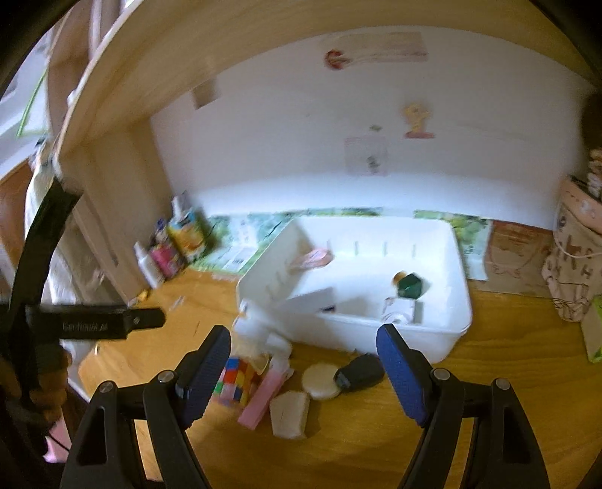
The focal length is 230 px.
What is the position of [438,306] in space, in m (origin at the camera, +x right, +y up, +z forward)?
(0.211, -0.065, 0.322)

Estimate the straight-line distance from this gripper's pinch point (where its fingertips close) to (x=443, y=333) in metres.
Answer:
0.166

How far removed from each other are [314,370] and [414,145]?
1.217ft

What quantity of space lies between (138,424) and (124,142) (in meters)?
0.639

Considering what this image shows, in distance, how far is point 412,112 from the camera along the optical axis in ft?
0.915

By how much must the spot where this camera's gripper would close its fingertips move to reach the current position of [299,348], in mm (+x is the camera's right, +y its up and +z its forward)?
(-10, -84, 191)

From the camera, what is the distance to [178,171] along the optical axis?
0.539m

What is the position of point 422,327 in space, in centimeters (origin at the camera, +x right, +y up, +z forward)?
(12.2, -6.4, 21.4)

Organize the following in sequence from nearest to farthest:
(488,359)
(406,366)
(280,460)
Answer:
(406,366)
(280,460)
(488,359)

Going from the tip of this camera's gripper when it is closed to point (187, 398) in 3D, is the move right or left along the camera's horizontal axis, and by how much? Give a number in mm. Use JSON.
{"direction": "left", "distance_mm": 41}

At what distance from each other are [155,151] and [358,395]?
74.2 centimetres

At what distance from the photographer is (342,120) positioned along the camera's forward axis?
0.335 m

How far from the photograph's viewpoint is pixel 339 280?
426 mm

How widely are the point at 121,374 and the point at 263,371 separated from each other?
0.310 metres

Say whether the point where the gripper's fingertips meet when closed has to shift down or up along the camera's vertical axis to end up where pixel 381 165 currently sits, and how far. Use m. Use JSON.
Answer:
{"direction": "up", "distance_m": 0.209}

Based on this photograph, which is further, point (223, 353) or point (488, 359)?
point (488, 359)

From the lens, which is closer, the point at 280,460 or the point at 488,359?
the point at 280,460

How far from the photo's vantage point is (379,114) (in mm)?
305

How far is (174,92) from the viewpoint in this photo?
0.345m

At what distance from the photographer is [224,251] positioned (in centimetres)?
61.5

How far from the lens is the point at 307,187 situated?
439 mm

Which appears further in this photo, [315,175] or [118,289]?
[118,289]

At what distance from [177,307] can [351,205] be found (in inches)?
16.69

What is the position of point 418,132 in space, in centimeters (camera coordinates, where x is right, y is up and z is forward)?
(18.2, 21.5, 29.6)

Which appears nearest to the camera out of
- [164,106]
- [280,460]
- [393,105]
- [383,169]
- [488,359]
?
[280,460]

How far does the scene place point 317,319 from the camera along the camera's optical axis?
0.268m

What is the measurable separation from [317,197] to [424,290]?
266 mm
